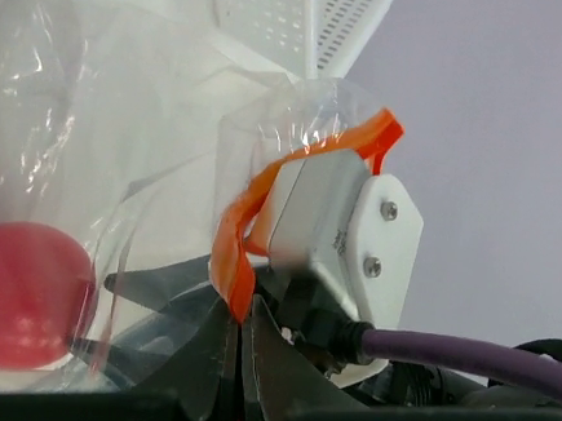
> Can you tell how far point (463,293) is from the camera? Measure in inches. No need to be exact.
Estimated at 29 inches.
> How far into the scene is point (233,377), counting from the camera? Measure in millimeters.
It's 86 millimeters away.
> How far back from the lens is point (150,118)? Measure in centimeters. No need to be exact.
Maybe 38 centimeters.
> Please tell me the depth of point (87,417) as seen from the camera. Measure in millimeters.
Maybe 31 millimeters.
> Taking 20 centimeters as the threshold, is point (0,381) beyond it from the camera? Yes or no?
Yes.
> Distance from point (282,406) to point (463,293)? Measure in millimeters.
It's about 706 millimeters.
